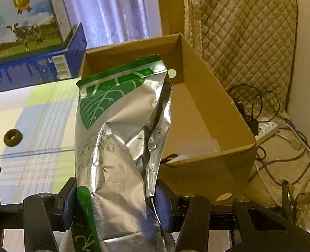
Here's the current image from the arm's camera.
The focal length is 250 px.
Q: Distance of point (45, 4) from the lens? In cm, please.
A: 51.5 cm.
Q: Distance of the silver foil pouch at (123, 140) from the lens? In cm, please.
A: 13.1 cm.
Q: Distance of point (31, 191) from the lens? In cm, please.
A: 40.2 cm.
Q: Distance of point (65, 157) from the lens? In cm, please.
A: 46.0 cm.
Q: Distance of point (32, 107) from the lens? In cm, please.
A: 58.9 cm.
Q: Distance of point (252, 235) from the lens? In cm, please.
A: 6.6 cm.
